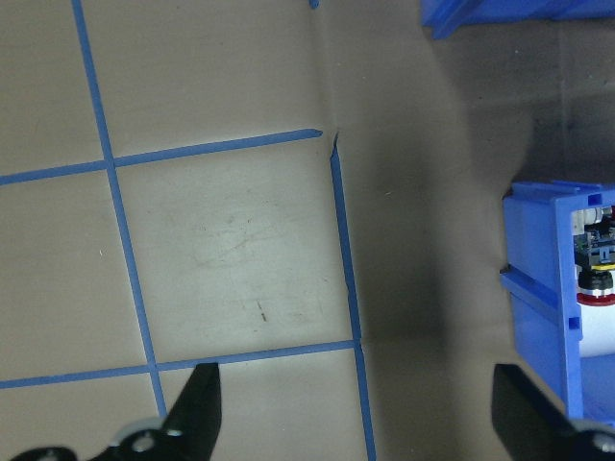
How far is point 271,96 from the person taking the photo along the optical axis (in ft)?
1.51

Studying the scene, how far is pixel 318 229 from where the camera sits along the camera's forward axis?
481mm

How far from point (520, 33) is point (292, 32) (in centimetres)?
22.6

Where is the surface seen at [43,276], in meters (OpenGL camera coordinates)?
(-0.303, -0.051, -0.503)

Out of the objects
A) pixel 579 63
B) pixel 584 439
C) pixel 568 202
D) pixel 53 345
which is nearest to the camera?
pixel 584 439

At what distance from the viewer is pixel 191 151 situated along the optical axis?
472 mm

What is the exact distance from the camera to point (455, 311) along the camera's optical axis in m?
0.49

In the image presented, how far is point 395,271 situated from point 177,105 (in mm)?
292

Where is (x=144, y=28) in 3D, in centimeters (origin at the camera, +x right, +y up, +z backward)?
(-17.0, 20.7, -45.3)

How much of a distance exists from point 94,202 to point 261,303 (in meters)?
0.21

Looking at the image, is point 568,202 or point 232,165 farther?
point 232,165

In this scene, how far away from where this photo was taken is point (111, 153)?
47.6cm

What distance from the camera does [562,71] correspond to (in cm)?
44.4

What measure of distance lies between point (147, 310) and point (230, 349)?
0.10m

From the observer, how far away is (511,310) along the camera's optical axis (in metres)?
0.49

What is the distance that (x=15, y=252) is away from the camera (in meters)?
0.50

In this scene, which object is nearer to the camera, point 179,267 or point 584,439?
point 584,439

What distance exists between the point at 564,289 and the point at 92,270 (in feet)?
1.53

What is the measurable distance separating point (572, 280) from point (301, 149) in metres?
0.28

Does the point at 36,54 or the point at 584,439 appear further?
the point at 36,54

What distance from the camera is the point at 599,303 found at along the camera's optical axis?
1.405ft

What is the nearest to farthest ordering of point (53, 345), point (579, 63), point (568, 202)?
point (568, 202), point (579, 63), point (53, 345)

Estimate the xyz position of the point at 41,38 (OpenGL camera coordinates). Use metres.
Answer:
(-0.280, 0.199, -0.459)
